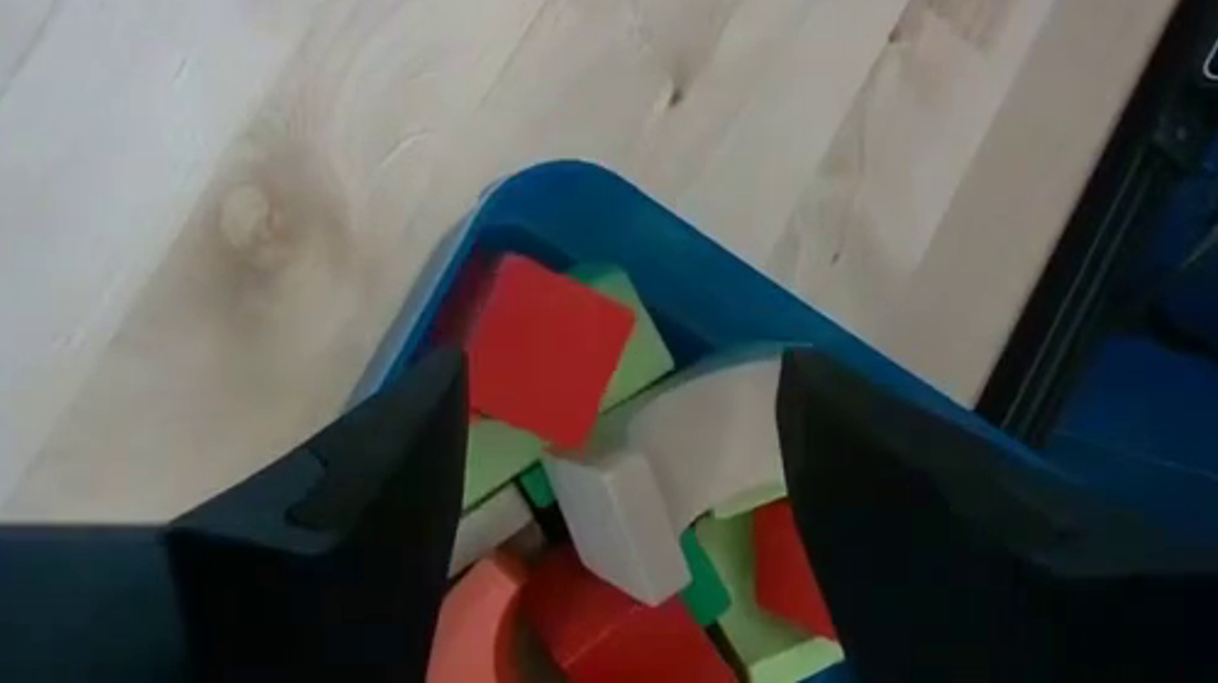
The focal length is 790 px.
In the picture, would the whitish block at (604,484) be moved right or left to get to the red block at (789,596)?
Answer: right
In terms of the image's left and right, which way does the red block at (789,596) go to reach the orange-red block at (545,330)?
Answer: left
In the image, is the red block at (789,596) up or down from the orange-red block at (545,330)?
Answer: down
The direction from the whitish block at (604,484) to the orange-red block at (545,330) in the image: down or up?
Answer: up
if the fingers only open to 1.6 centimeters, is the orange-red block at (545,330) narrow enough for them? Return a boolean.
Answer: false
